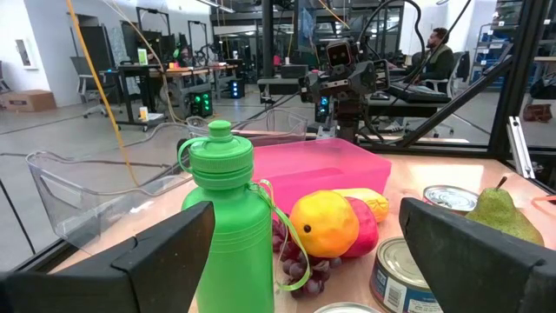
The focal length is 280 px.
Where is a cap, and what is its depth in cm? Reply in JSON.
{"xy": [221, 151], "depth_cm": 19.3}
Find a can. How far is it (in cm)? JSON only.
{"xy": [400, 289], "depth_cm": 25.8}
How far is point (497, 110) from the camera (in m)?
0.654
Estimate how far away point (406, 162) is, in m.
0.664
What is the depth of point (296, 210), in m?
0.283
